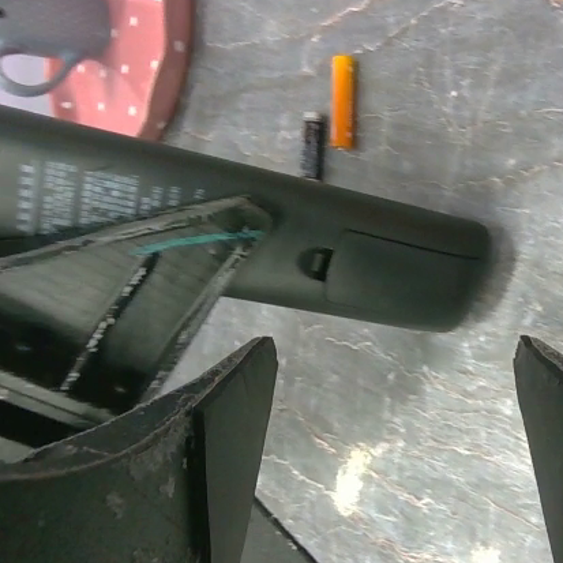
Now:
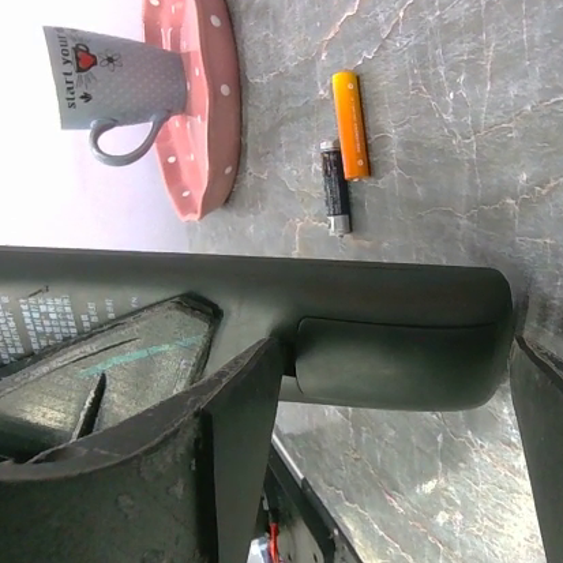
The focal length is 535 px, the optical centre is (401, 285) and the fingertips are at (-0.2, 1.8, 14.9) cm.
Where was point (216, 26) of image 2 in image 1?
out of view
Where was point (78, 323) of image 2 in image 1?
[137, 205]
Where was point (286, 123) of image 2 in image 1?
[252, 91]
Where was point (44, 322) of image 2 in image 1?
[103, 198]
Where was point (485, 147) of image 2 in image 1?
[480, 137]
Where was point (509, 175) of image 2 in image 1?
[498, 159]
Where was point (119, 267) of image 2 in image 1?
[193, 162]
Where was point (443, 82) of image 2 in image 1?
[447, 82]
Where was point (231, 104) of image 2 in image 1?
[180, 61]
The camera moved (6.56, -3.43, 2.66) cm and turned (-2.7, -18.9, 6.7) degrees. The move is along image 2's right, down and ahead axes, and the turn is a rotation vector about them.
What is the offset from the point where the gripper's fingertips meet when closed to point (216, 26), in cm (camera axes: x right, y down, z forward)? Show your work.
Match in image 1: out of view, so can't triangulate
Depth ≈ 32.1 cm
Right of the camera ≈ -11.2 cm
Down from the camera ≈ -15.7 cm
Offset = (right, down, depth) - fingertips = (-11.2, -15.7, 32.1) - (-0.2, 1.8, 14.9) = (-11.0, -17.5, 17.2) cm
If I closed now, would that point be between the fingertips? no
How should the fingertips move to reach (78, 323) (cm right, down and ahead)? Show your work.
Match in image 1: (137, 205)
Lens distortion: small
With the camera's turn undone = (137, 205) rotated by (2.7, 18.9, -6.7) degrees = (323, 207)
Shift in x = 323 - 78 = 245 px
Pixels from centre = 323 - 401 = -78 px
Depth = (focal length × move right - pixels from centre × move ahead) / shift = (535 × 6.56 - (-78) × 2.66) / 245 = (3509.6 - (-207.48)) / 245 = 3717.08 / 245 = 15.2 cm
Right of the camera = (x - centre x) × depth / focal length = (78 - 401) × 15.2 / 535 = -9.2 cm
Down from the camera = (y - centre y) × depth / focal length = (323 - 285) × 15.2 / 535 = 1.1 cm
Offset = (right, down, depth) - fingertips = (-9.2, 1.1, 15.2) - (-0.2, 1.8, 14.9) = (-9.0, -0.7, 0.3) cm
If I closed now, would that point be between the fingertips? no
